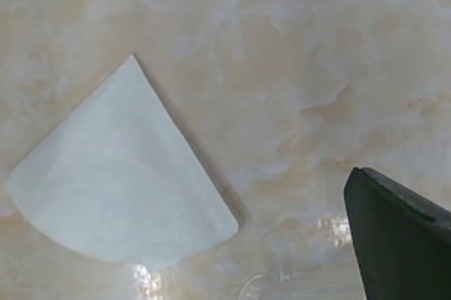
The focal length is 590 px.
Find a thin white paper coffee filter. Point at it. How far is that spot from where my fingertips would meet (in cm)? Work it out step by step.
Where the fingertips would meet: at (170, 180), depth: about 14.9 cm
Thin white paper coffee filter: at (113, 186), depth: about 34.0 cm
Ahead = object depth - fingertip depth = 34.0 - 14.9 = 19.1 cm
Right of the fingertips: about -3.7 cm
Down from the fingertips: about 2.9 cm
Total distance = sqrt(ahead^2 + right^2 + down^2) = sqrt(19.1^2 + (-3.7)^2 + 2.9^2) = 19.7 cm
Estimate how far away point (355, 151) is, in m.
0.283
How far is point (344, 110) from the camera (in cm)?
28.6
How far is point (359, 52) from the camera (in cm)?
28.4
